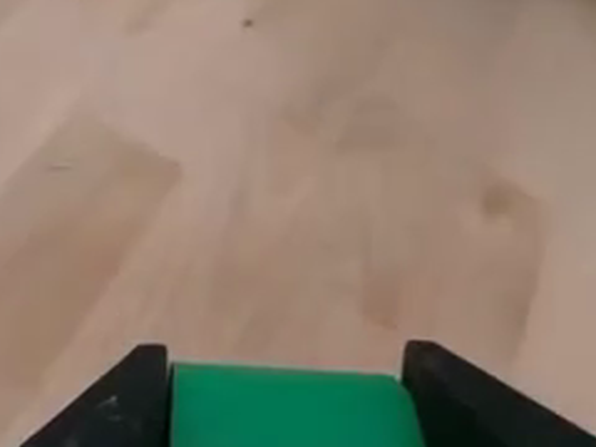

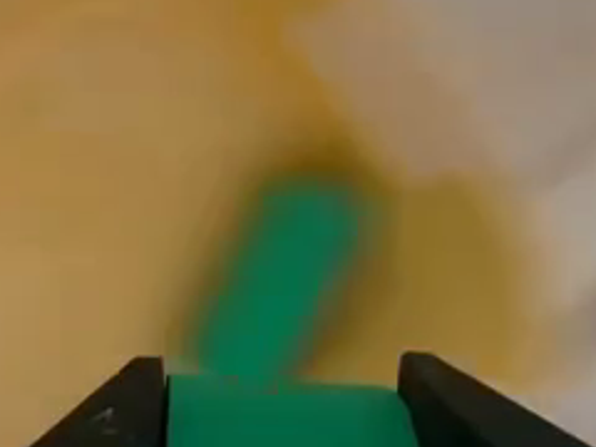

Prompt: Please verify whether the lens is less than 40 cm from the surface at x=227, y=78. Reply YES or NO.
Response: YES

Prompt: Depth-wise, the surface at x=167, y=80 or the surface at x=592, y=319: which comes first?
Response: the surface at x=167, y=80

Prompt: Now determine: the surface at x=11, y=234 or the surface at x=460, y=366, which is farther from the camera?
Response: the surface at x=460, y=366

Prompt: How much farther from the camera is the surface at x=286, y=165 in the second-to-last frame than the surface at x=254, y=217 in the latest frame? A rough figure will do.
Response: 8 cm

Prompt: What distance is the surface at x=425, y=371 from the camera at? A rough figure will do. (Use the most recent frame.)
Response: 10 cm

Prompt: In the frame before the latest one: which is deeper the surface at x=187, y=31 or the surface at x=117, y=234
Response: the surface at x=187, y=31

